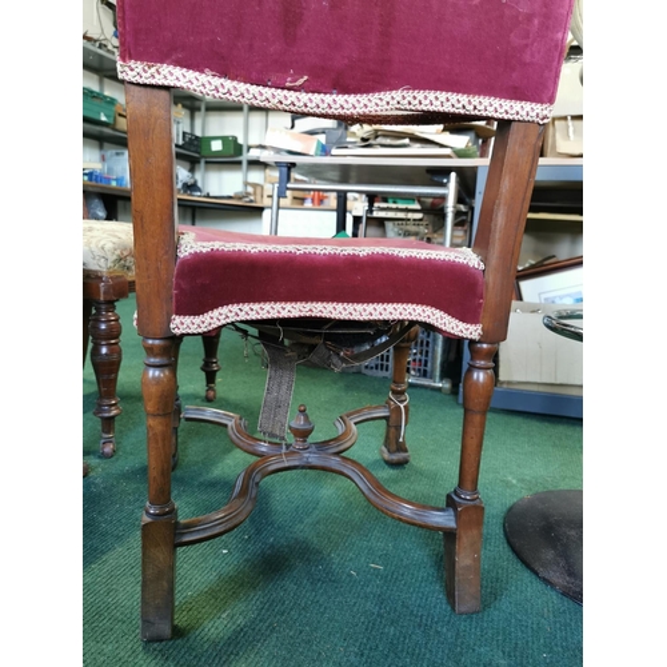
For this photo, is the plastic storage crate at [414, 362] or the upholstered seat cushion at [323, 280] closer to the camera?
The upholstered seat cushion

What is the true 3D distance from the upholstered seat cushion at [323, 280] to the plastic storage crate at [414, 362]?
99.5 centimeters

